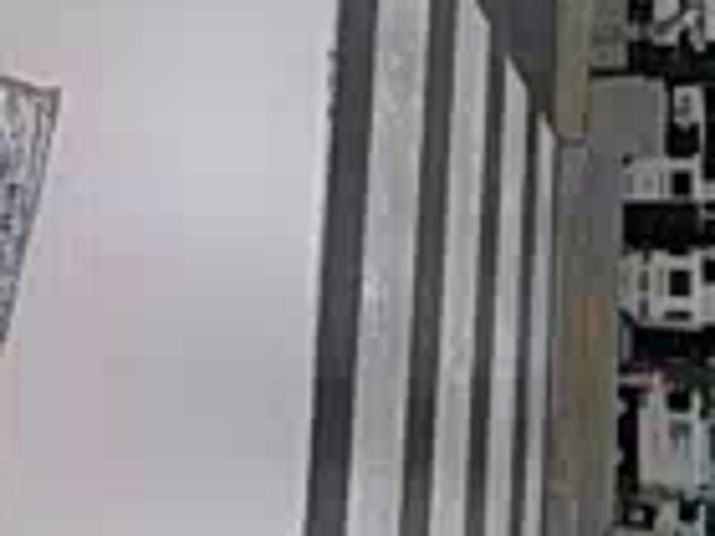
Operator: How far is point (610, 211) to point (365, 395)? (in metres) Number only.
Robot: 4.91
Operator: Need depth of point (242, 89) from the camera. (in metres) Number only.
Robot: 0.49
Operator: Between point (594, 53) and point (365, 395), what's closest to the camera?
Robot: point (365, 395)
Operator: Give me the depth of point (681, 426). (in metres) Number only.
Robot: 9.08
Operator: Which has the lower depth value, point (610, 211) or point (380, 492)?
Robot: point (380, 492)
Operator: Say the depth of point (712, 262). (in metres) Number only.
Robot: 9.71
